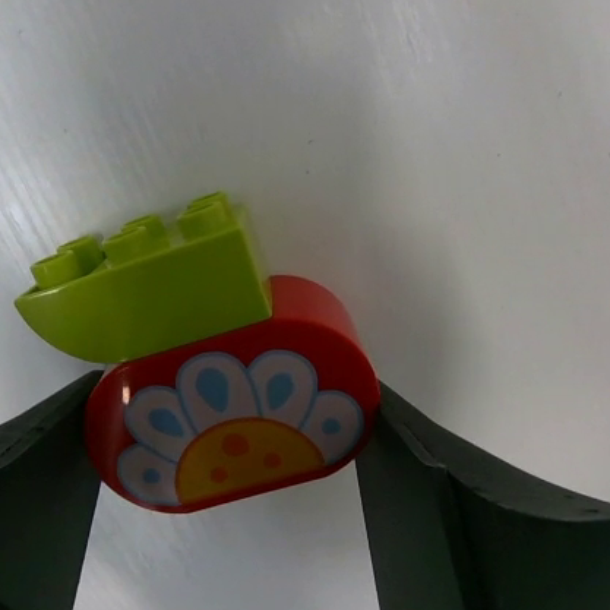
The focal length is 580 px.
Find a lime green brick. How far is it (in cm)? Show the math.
Pixel: (154, 290)
Endpoints: (30, 324), (254, 251)
Size in the image = √((254 − 30)² + (324 − 251)²) = 236 px
True size ≈ 4.6 cm
Distance from the camera = focal length × true size / size in the image = 580 × 4.6 / 236 = 11.3 cm
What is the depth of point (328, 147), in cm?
13.0
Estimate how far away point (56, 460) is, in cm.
10.8
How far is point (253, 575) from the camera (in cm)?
17.0
